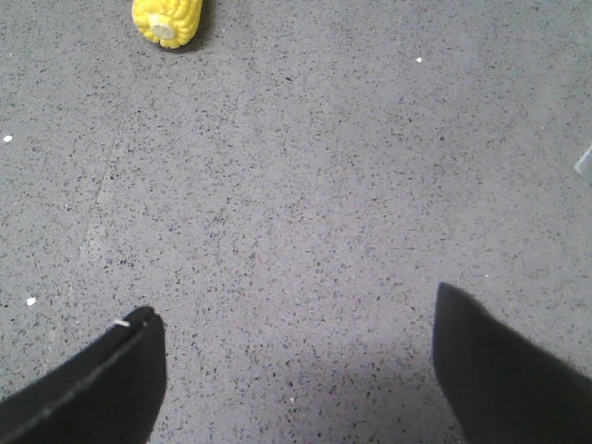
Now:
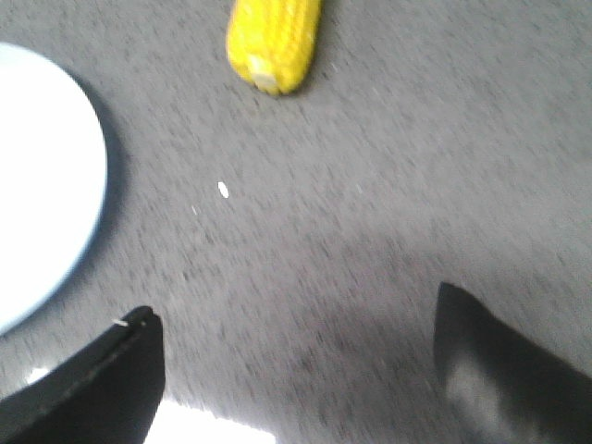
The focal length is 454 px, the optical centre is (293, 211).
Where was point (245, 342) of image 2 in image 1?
[170, 216]
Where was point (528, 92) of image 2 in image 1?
[372, 25]
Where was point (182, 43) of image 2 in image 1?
[101, 30]
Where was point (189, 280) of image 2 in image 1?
[118, 182]
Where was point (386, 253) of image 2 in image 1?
[279, 140]
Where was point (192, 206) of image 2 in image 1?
[117, 132]
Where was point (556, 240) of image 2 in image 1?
[408, 111]
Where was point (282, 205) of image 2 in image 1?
[192, 121]
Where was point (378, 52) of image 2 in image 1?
[256, 16]
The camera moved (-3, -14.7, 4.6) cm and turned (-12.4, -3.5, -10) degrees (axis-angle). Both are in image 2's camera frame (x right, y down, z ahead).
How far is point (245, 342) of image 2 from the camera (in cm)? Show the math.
Same point in image 1: (170, 216)
Lens distortion: small
With the camera's turn undone = (170, 216) rotated by (12.4, 3.5, 10) degrees = (206, 98)
Disparity in y = 98 − 342 = -244 px
Pixels from centre = 98 − 211 = -113 px
Depth = (focal length × move down − pixels from centre × move ahead) / disparity = (454 × (-14.7) − (-113) × 4.6) / (-244) = (-6673.8 − (-519.8)) / (-244) = -6154 / (-244) = 25.2 cm
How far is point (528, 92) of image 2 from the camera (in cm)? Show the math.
Same point in image 1: (372, 25)
Lens distortion: small
With the camera's turn undone = (372, 25) rotated by (12.4, 3.5, 10) degrees = (457, -84)
Disparity in y = -84 − 92 = -176 px
Pixels from centre = -84 − 211 = -295 px
Depth = (focal length × move down − pixels from centre × move ahead) / disparity = (454 × (-14.7) − (-295) × 4.6) / (-176) = (-6673.8 − (-1357)) / (-176) = -5316.8 / (-176) = 30.2 cm
